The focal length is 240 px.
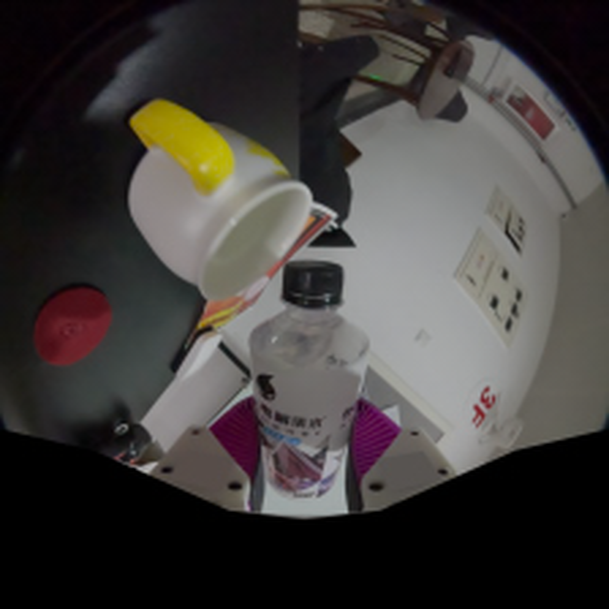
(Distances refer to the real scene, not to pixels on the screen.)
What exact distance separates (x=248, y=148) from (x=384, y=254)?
1298 mm

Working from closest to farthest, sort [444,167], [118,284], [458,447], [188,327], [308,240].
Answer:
[118,284]
[188,327]
[308,240]
[458,447]
[444,167]

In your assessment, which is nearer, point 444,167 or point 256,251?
point 256,251

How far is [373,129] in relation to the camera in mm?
1435

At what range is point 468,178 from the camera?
1.414 metres

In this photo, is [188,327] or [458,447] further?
[458,447]

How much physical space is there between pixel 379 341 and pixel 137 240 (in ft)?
3.967

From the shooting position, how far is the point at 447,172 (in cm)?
140.4

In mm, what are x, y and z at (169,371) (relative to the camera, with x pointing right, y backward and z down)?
(-255, -385, 127)

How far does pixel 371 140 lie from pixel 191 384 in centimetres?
200.8

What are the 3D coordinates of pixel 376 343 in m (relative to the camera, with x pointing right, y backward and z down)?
(0.376, -1.201, 0.211)

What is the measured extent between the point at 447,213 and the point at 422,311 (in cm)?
74.3

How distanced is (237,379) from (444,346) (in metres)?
1.166

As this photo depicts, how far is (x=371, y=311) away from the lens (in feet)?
4.021

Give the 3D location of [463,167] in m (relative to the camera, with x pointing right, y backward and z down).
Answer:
(1.371, -1.433, -1.180)

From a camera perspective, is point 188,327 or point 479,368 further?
point 479,368

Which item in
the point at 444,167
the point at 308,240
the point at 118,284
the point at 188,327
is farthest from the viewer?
the point at 444,167

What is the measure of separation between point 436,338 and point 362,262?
61.4 cm

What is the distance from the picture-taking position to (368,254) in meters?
1.271

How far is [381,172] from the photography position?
53.67 inches

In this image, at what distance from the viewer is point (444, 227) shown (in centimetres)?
131.9

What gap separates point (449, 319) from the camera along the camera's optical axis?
4.032 ft

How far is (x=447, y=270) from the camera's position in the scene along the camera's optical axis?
127.2cm
